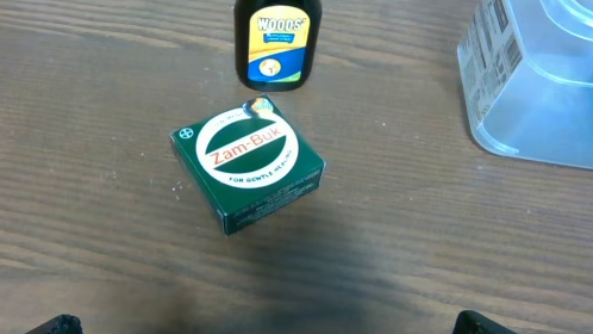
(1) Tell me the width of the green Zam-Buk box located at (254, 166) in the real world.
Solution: Looks like 63 mm.
